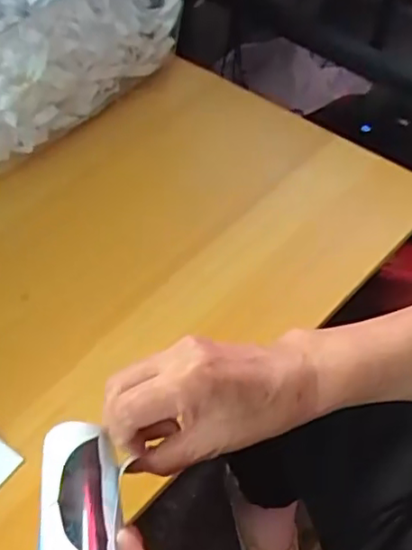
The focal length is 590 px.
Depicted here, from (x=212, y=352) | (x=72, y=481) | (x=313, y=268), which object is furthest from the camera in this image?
(x=313, y=268)

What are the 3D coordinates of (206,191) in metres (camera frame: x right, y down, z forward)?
(-0.001, -0.080, 0.606)

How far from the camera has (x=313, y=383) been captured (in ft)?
1.145

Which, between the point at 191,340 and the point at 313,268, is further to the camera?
the point at 313,268

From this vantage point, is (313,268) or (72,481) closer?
(72,481)

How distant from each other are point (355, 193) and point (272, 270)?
0.398 ft

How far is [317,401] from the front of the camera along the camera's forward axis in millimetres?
353

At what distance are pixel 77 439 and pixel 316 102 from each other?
1196mm

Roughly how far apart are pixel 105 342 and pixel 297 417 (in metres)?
0.193

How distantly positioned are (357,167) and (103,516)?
1.437 ft

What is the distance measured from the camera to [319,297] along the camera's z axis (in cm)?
52.2

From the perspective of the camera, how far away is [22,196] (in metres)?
0.569

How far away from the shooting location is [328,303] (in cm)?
51.9

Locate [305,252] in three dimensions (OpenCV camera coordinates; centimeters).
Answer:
(8.7, -1.7, 55.7)

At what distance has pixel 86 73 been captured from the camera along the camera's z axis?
2.012 feet

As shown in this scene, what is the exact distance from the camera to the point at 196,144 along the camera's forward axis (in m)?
0.610

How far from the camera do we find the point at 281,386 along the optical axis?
337mm

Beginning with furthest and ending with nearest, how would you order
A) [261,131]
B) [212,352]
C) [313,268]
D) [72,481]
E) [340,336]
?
[261,131] > [313,268] > [340,336] > [212,352] > [72,481]

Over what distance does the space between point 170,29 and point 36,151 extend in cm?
20.4

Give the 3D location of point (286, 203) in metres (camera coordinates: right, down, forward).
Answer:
(0.074, -0.065, 0.592)

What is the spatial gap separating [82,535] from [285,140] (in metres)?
0.456

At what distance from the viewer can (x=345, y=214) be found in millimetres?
581

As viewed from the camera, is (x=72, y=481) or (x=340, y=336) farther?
(x=340, y=336)
